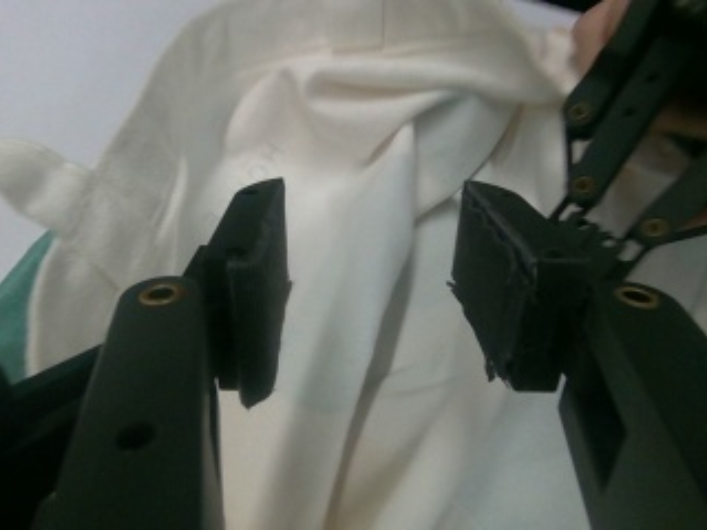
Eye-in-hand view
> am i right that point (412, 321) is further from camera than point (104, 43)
No
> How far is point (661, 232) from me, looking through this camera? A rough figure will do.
Approximately 14cm
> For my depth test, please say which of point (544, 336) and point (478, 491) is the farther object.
Point (478, 491)
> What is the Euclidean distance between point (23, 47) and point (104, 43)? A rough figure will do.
Approximately 5cm
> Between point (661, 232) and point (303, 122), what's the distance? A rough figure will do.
Approximately 14cm
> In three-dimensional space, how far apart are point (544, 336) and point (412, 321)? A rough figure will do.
Approximately 13cm
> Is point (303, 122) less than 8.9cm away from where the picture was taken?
No
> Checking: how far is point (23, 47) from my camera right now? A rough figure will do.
Approximately 27cm
